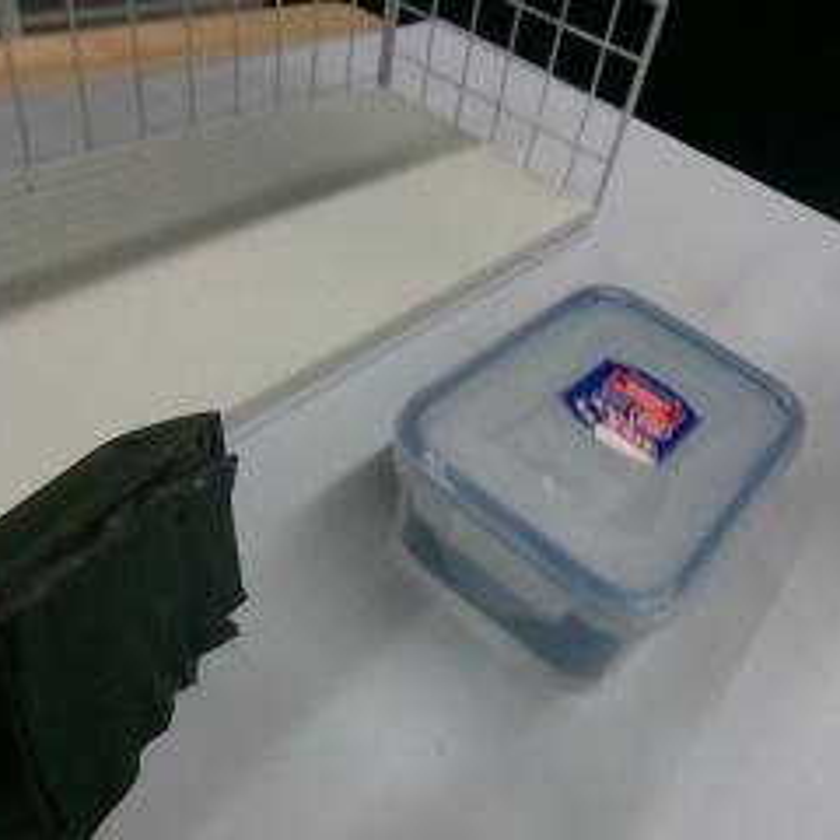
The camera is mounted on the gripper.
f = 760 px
Prompt: For my lab report, what is the width of the container, in centimetres?
Response: 9.3 cm

